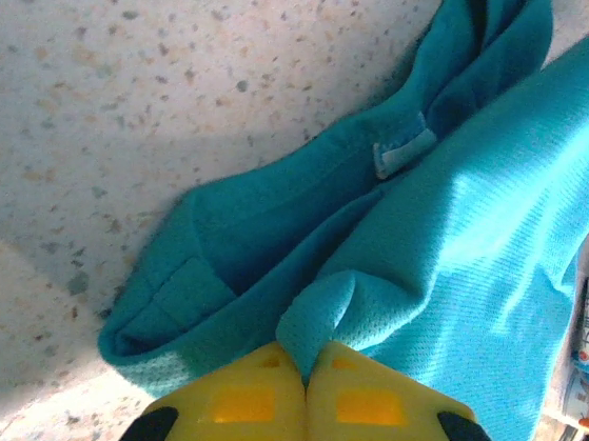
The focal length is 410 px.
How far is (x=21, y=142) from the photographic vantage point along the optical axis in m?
0.078

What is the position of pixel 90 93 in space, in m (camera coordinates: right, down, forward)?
(-0.042, -0.026, 0.084)

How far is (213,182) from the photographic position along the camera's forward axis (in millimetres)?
108

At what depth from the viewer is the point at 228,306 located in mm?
103

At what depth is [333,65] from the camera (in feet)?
0.428

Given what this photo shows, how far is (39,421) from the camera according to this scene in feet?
0.291

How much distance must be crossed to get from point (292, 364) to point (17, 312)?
56 mm

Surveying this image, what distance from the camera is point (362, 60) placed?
5.49 inches

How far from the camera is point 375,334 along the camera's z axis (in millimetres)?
99

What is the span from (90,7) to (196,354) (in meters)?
0.079

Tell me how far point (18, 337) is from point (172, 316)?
3.1 centimetres

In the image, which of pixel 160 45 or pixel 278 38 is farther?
pixel 278 38

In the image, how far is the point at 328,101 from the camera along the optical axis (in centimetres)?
13.2

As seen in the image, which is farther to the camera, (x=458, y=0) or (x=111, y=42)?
(x=458, y=0)

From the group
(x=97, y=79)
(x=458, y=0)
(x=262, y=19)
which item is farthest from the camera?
(x=458, y=0)

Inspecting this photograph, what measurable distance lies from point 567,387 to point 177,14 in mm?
583

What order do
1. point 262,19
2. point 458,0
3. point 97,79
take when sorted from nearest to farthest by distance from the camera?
point 97,79 → point 262,19 → point 458,0

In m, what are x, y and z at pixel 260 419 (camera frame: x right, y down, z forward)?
(-0.006, 0.034, 0.071)

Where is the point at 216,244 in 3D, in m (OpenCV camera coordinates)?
(-0.021, 0.006, 0.109)

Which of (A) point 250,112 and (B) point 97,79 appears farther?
(A) point 250,112

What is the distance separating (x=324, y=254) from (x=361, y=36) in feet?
0.247

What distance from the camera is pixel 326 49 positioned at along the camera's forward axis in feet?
0.417

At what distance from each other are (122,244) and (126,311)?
0.051 ft
